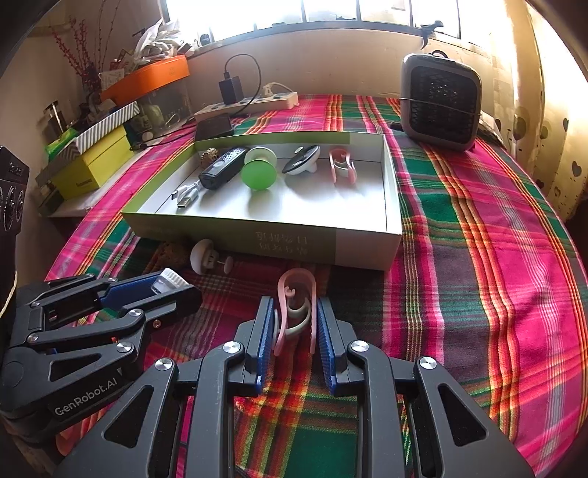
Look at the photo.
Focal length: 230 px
Q: What is the depth value of the spot at pixel (305, 342)? Measure in m.
A: 0.12
Q: In this picture, how far from the camera is the grey inner hook at (299, 330)? Measure in m.
A: 0.11
Q: Say the depth of the spot at pixel (282, 146). Measure in m.
A: 0.24
Q: The spot at pixel (387, 328) is further than the spot at pixel (290, 426) by how much? Measure in m.
A: 0.03
